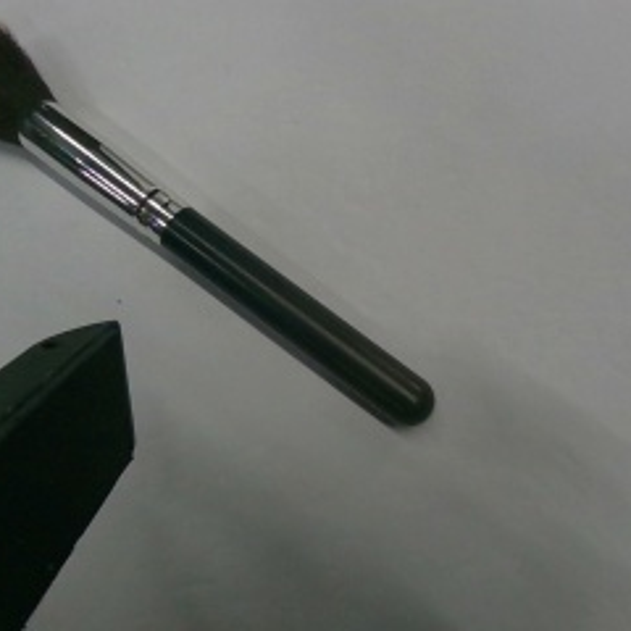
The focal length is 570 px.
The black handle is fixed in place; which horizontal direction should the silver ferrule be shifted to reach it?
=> right
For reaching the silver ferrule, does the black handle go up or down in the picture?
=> up
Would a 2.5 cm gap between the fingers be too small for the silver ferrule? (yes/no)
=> no
